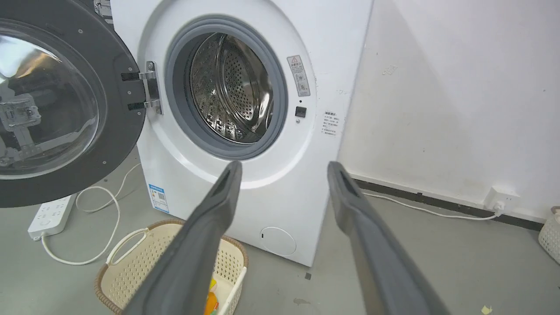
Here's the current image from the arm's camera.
How far from the camera would you say the spot at <44, 259> is?
Answer:
604 millimetres
How far are the narrow grey warning label near <299, 75> and the spot at <122, 217> from each other?
Answer:
812 millimetres
Locate the washing machine with one point.
Answer:
<306, 34>
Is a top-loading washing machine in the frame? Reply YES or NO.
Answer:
NO
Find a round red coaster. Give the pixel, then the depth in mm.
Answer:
I can't tell, because I don't see any round red coaster.
What's the camera depth reading for the blue-and-white sticker?
Answer:
749 millimetres
Which object, the spot at <89, 177> or the spot at <130, 182>, has more distance to the camera?
Answer:
The spot at <130, 182>
